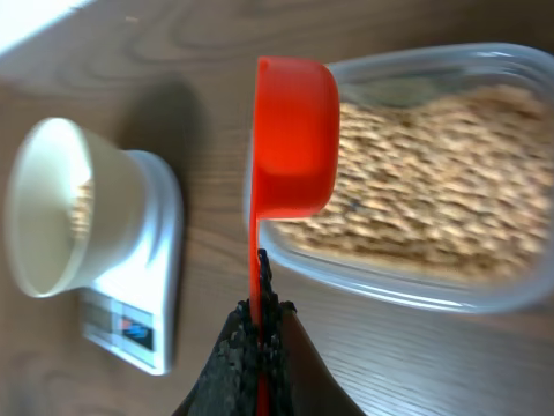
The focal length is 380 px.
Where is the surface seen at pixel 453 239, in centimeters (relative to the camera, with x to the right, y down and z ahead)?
(8.6, 1.6, 18.9)

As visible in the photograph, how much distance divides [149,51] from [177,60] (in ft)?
0.19

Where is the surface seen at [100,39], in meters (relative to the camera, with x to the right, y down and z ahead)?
(-0.248, -0.236, 0.507)

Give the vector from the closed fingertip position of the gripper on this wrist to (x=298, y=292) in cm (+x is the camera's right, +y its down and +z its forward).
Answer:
(2.3, 3.1, 19.7)

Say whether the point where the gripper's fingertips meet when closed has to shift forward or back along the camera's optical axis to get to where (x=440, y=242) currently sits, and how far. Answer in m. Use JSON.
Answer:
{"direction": "forward", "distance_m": 0.097}

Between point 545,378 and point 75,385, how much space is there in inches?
19.86

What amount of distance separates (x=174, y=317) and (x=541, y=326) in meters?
0.30

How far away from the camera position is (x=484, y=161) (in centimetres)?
18.4

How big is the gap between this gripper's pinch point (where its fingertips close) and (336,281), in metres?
0.11

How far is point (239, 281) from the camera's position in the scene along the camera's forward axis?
1.066 feet

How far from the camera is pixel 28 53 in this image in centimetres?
66.9

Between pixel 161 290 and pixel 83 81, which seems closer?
pixel 161 290

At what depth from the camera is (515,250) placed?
6.71 inches

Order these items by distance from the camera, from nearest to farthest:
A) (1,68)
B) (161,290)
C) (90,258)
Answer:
(90,258)
(161,290)
(1,68)

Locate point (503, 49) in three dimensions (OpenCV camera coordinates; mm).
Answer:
(94, -66, 162)

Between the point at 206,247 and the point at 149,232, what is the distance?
0.06 m

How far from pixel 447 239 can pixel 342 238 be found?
5.3 centimetres

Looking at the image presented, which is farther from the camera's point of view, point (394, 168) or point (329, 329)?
point (329, 329)

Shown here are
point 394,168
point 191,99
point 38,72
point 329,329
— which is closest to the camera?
point 394,168

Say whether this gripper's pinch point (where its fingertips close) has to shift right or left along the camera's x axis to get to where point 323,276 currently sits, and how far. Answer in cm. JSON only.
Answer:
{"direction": "right", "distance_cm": 3.1}

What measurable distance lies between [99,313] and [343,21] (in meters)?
0.39

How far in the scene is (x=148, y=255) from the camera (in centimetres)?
35.0

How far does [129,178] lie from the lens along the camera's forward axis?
33.9cm

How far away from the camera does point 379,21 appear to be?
27.2 centimetres

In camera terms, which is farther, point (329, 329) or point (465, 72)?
point (329, 329)

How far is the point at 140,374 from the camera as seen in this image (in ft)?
1.29

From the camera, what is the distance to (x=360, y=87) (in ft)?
0.69
